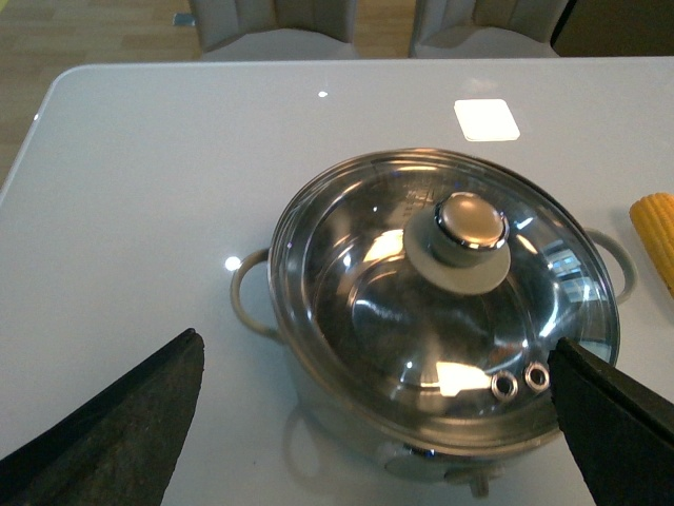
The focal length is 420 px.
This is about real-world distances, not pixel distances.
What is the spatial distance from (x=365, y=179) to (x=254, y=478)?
0.872ft

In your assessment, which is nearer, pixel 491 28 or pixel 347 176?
pixel 347 176

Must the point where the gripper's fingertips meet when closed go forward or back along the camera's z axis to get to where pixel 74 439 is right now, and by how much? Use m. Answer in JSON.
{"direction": "back", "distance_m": 0.036}

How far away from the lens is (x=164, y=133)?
1.919ft

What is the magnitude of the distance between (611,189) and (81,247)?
2.185ft

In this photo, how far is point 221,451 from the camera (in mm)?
360

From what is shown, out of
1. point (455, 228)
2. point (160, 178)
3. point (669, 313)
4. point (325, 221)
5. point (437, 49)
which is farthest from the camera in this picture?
point (437, 49)

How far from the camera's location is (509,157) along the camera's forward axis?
585 mm

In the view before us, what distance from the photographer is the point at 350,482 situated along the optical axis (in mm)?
349

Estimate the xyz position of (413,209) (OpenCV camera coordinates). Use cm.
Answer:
(6.6, -4.3, 35.9)

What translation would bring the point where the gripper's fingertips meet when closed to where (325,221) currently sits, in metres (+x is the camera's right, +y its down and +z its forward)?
(-0.017, -0.051, 0.229)

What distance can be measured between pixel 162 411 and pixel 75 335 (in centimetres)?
40.3

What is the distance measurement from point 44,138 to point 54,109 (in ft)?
0.211

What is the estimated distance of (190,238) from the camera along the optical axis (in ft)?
1.594

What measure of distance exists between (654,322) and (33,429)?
610 millimetres

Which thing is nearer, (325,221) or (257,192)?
(325,221)

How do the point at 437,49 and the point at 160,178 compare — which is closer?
the point at 160,178

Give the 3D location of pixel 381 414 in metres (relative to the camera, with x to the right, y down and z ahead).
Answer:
(0.027, 0.092, 0.248)

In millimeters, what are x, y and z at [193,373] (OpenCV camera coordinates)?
(-32, 26, 95)

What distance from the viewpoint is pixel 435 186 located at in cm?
36.1

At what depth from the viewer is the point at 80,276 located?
0.451 meters

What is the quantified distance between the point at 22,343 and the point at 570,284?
49.5cm

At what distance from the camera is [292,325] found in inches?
10.82

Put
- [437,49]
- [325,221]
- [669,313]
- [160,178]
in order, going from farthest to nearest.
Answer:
[437,49], [160,178], [669,313], [325,221]

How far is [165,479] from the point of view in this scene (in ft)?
0.281

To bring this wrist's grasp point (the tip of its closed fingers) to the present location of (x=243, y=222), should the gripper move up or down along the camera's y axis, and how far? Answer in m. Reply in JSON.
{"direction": "up", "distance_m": 0.065}

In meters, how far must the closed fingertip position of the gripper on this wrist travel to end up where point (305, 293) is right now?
0.195
